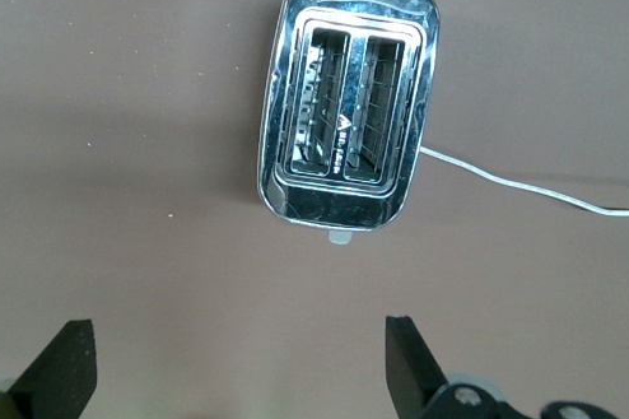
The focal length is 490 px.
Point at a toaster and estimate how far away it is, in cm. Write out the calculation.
Pixel: (346, 112)
Endpoints: (267, 87), (426, 112)
Size in the image = √((426 - 267)² + (112 - 87)²) = 161 px
Actual size ≈ 15.2 cm
Distance from the camera = focal length × actual size / size in the image = 490 × 15.2 / 161 = 46.3 cm
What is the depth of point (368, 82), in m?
0.500
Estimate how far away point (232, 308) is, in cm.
68.7
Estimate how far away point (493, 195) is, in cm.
66.1
